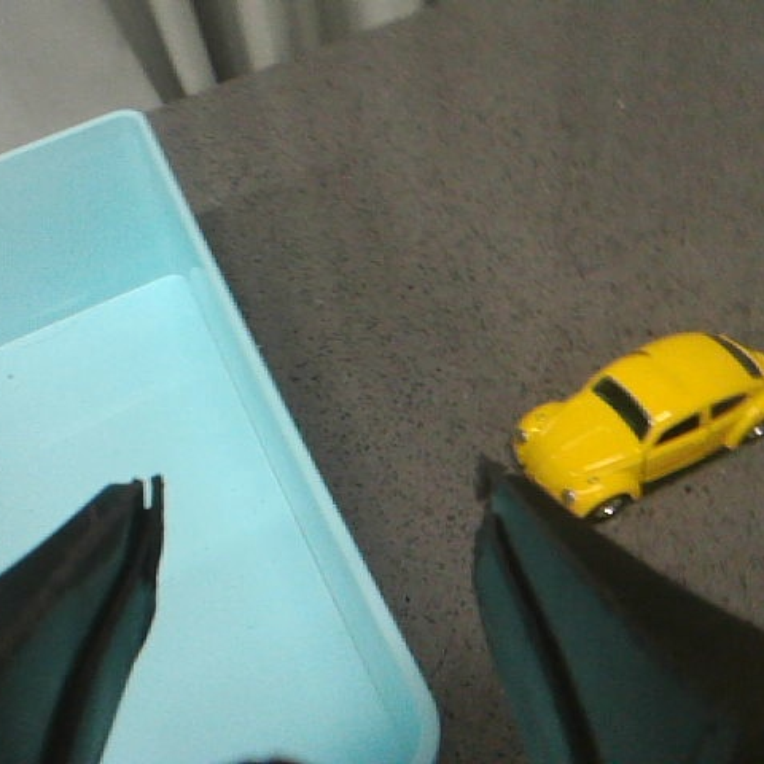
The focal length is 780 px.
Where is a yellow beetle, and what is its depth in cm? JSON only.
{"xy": [694, 393], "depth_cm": 28.6}
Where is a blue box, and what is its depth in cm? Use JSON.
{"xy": [23, 335], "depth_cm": 43.1}
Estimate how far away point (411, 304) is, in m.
0.40
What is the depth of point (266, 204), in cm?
47.2
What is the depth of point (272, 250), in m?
0.44
